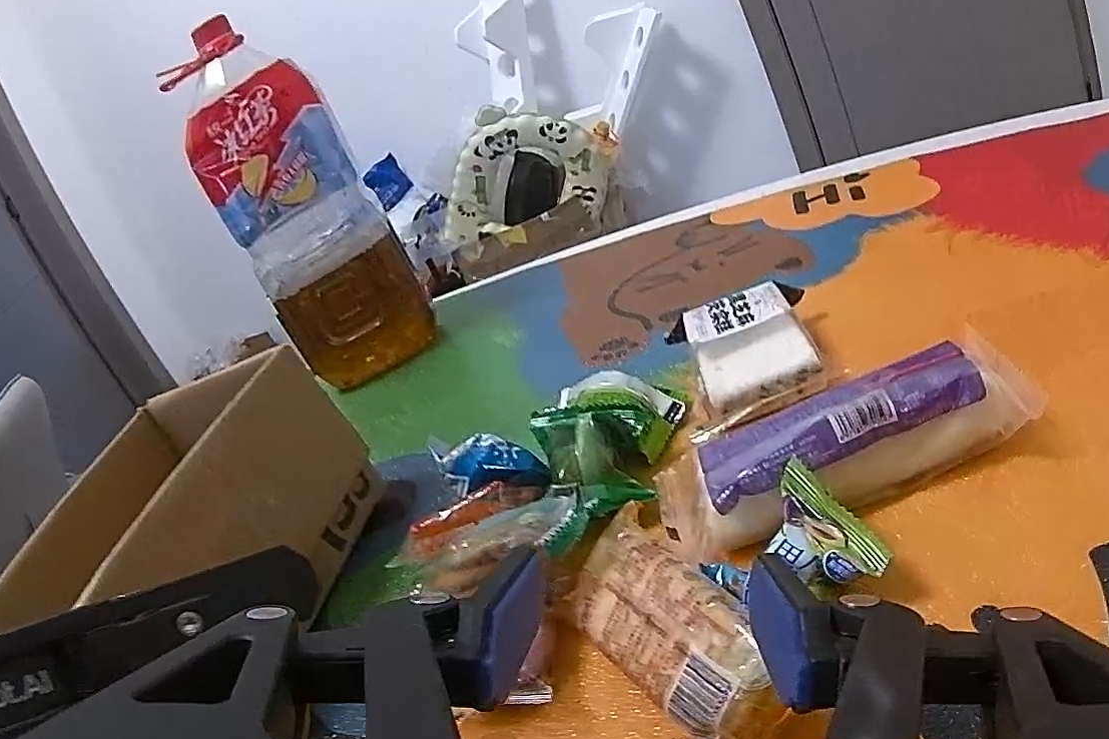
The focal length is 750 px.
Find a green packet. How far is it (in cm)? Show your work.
Position in the image: (647, 411)
Edges: (583, 380), (671, 435)
Size in the image = sqrt((671 - 583)**2 + (435 - 380)**2) = 104 px
True size ~ 4.7 cm
Distance = focal length * true size / size in the image = 750 * 4.7 / 104 = 33.9 cm
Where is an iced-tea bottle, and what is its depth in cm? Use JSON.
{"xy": [268, 153], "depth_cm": 44.3}
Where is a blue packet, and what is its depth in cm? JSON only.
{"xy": [485, 456], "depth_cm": 31.5}
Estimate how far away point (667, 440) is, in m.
0.326
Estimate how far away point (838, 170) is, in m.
0.512
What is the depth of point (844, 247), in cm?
41.3
